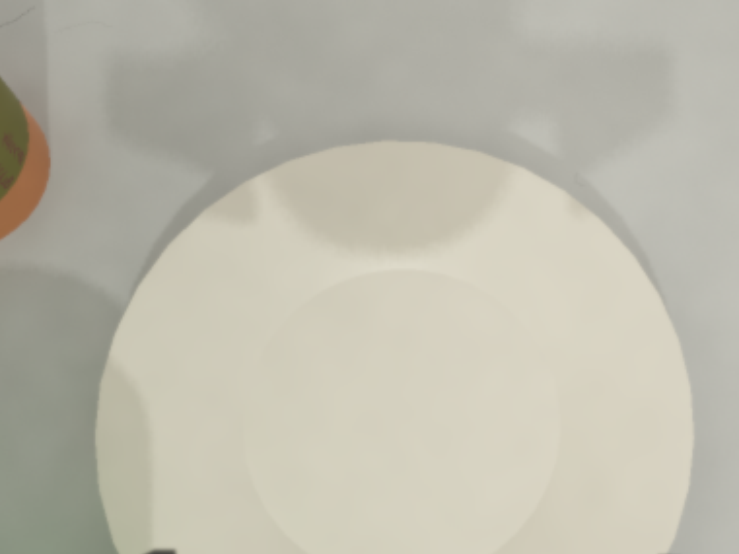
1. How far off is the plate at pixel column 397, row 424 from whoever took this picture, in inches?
Estimated at 9.2 inches.
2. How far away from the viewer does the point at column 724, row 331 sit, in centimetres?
Looks like 24.3 centimetres.
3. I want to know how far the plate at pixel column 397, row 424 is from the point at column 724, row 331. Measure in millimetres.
It's about 96 millimetres.
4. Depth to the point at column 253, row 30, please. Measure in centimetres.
Approximately 27.8 centimetres.
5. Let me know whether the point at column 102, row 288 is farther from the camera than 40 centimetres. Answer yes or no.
no
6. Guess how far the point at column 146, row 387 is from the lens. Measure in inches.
9.1 inches, roughly.
